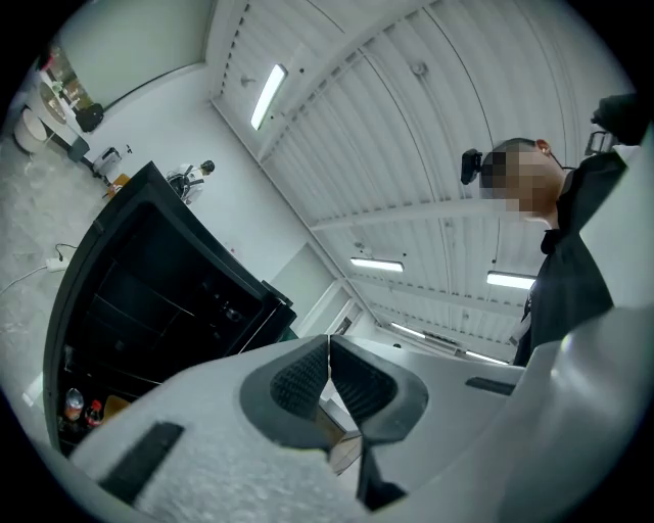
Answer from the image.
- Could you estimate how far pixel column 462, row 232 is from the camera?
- 148.7cm.
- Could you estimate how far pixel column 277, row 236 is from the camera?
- 315.0cm.
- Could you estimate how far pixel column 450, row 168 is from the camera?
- 111.8cm.
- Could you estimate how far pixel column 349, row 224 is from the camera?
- 247.7cm.
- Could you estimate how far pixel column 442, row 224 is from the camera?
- 159.3cm.
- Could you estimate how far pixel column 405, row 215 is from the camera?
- 168.1cm.
